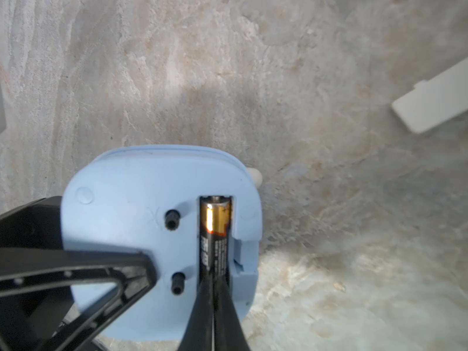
Prompt: by how far is the alarm @ (137, 230) above or below the gripper axis in the wrist cam image
Response: Estimate: 3.0cm up.

Prompt: Hey, is the hand aimed at the battery @ (214, 239) to within about 5.1cm? Yes or no?
Response: yes

Prompt: Could you tell me how far to the left or right the alarm @ (137, 230) is from the fingers?
Response: 3.5cm to the left to line up with the alarm @ (137, 230).

Prompt: Tell me how far into the scene the alarm @ (137, 230) sits, measured from the camera.
Response: I'd estimate 8.5cm.

